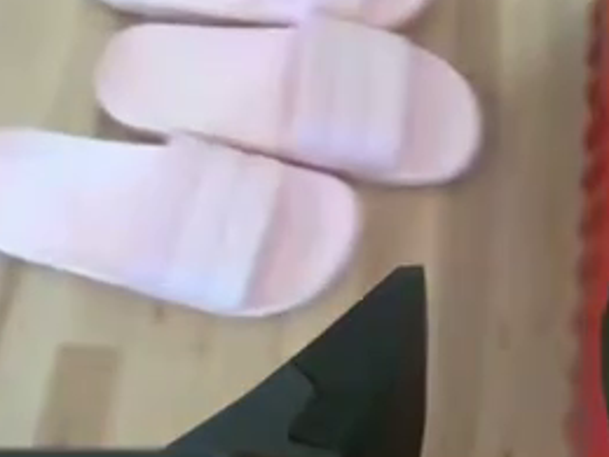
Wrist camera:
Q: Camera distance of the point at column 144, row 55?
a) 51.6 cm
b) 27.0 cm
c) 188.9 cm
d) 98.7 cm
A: a
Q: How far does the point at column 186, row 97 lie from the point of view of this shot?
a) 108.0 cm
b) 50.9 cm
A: b
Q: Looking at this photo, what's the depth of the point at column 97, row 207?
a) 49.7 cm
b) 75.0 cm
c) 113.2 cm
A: a
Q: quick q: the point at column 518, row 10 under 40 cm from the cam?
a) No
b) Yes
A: a
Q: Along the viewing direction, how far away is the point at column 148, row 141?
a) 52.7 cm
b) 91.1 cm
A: a
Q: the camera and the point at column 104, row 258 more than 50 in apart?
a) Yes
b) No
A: b
